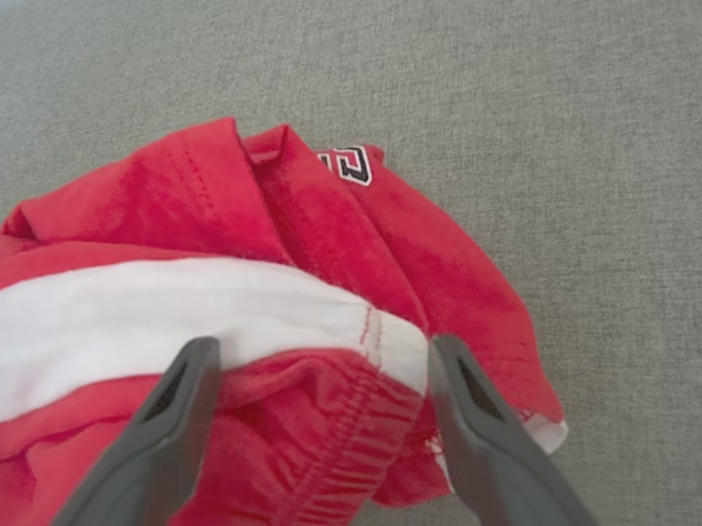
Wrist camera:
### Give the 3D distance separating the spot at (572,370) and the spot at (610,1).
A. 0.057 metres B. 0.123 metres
B.

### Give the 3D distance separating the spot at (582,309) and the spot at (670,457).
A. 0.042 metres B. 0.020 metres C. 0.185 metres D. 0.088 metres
A.

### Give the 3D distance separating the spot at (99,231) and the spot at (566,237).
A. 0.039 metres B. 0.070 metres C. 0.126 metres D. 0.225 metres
C.

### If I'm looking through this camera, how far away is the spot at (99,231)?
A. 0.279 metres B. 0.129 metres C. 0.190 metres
B.

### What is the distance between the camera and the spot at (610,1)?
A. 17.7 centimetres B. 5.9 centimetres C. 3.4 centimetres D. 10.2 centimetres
A.

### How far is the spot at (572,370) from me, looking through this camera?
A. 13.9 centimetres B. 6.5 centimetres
A.

